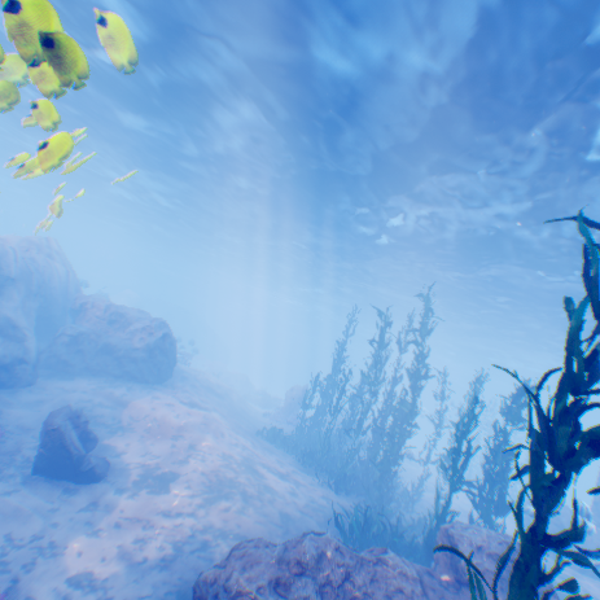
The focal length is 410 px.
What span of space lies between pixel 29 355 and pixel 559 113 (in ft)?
63.1

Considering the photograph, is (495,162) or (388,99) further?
(495,162)

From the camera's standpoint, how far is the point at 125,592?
828 cm

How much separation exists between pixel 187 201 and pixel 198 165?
8195 mm

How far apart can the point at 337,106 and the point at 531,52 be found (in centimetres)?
669

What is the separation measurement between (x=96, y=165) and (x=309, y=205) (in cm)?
1830

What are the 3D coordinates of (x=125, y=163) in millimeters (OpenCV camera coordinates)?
(-12078, -9555, 29345)

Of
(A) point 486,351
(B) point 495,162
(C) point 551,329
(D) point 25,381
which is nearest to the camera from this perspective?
(B) point 495,162

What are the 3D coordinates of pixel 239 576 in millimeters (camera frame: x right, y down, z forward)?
(-903, 4198, 6664)

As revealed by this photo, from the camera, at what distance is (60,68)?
4.08 meters

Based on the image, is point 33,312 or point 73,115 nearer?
point 33,312

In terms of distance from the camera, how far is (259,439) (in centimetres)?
1881

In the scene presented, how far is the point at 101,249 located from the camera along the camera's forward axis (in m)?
64.4

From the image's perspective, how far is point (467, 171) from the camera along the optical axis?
15.3m

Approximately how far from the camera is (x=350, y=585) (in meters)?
7.11

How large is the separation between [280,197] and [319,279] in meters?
16.9

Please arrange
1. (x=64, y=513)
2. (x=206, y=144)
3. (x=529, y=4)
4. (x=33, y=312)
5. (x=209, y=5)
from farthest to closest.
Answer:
1. (x=206, y=144)
2. (x=33, y=312)
3. (x=209, y=5)
4. (x=64, y=513)
5. (x=529, y=4)

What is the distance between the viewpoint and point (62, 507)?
10280 millimetres

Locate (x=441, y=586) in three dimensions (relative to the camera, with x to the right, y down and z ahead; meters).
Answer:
(2.65, 5.31, 7.84)

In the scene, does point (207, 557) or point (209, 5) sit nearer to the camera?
point (207, 557)

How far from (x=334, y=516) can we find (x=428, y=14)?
12804 mm

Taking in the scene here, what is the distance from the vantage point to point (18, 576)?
8424mm

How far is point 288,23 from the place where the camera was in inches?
468
